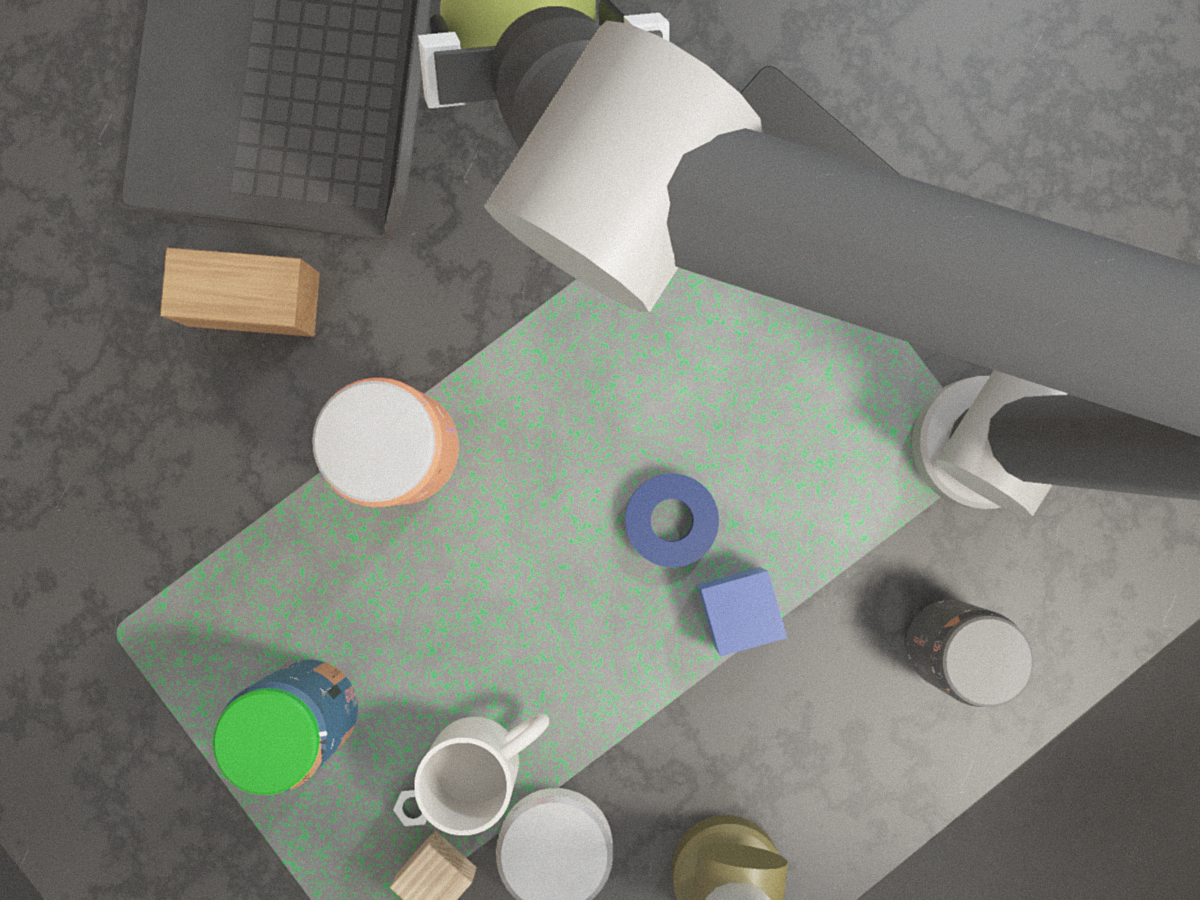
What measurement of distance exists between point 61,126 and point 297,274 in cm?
24.2

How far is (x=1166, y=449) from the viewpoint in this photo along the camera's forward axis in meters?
0.670

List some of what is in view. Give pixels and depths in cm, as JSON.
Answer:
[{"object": "block", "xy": [434, 872], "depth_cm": 99.9}]

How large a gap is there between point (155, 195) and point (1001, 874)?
1.233m

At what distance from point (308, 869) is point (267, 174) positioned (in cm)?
52.3

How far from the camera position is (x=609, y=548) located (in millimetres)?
1046

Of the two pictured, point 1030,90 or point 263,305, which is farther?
point 1030,90

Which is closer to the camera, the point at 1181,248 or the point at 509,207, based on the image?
the point at 509,207

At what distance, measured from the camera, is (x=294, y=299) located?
3.226 ft

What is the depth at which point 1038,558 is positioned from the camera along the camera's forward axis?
41.27 inches

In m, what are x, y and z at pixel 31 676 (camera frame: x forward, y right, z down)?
(1.046, -0.429, 0.171)

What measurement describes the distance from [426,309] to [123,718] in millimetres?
384

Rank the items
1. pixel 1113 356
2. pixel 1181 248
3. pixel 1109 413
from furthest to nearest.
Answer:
pixel 1181 248, pixel 1109 413, pixel 1113 356

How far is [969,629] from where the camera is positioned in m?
0.938

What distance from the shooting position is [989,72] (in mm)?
1057

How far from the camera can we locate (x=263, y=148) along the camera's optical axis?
104.4 cm

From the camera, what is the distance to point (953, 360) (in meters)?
1.052

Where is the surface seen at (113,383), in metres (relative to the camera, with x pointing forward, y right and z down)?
(1.052, -0.369, -0.050)
